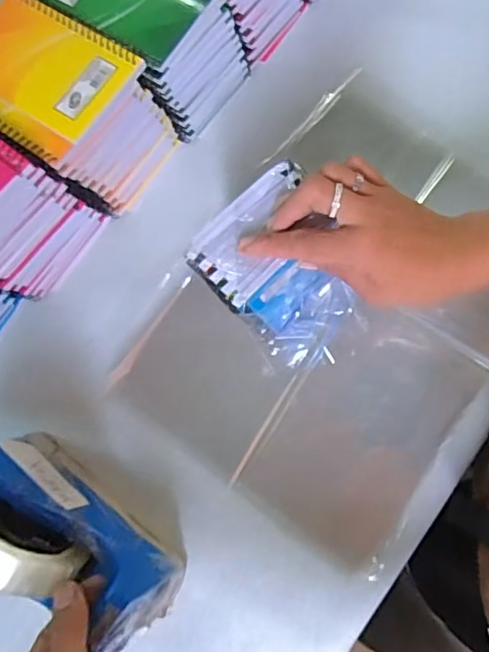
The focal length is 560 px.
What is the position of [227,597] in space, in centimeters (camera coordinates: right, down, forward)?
(-0.6, 19.4, 45.7)

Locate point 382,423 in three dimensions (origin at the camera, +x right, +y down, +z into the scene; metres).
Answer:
(0.113, 0.076, 0.453)

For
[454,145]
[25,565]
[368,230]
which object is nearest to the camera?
[368,230]

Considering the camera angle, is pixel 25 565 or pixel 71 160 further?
pixel 71 160

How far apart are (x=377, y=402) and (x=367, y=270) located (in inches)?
6.40

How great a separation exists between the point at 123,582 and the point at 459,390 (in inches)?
10.57

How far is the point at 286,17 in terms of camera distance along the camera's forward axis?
512 mm

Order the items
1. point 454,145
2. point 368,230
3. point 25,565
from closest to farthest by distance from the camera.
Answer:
1. point 368,230
2. point 25,565
3. point 454,145

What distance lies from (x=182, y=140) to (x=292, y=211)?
239 millimetres

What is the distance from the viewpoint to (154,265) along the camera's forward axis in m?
0.523

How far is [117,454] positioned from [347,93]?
0.363 metres

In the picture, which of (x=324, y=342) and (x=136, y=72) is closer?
(x=136, y=72)

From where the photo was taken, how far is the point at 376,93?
0.491m

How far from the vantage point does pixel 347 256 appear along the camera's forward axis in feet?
1.068

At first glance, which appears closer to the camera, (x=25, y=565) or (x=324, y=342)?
(x=25, y=565)

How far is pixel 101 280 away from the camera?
52.1 centimetres

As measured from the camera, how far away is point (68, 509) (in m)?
0.437

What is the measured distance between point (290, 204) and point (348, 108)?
209mm

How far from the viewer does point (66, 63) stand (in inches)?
16.88

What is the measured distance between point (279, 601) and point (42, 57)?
442mm

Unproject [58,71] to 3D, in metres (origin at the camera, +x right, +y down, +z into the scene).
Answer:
(-0.136, -0.193, 0.429)

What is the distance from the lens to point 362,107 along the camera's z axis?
48.2 centimetres

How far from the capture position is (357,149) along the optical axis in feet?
1.602
